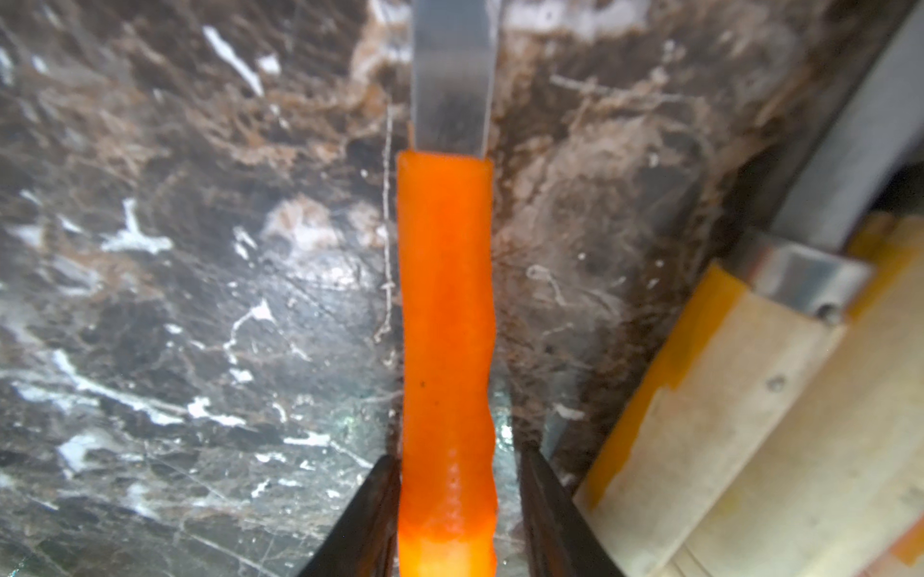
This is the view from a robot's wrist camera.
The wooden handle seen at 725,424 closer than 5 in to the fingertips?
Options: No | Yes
Yes

